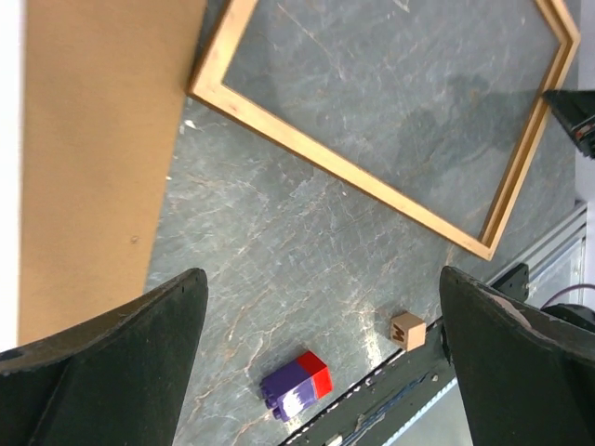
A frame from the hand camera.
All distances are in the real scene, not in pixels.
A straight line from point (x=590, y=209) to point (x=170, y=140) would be 73 cm long.
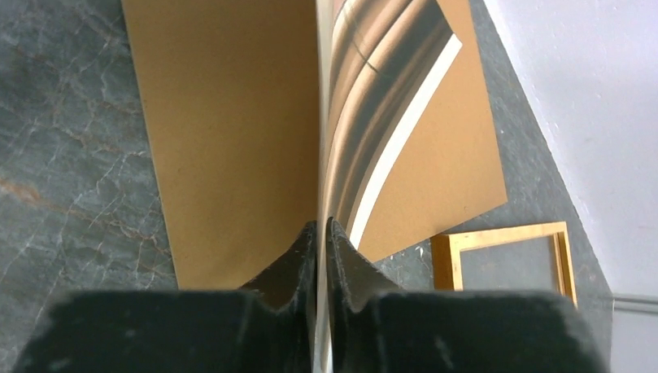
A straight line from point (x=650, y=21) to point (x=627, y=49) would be 4 cm long.
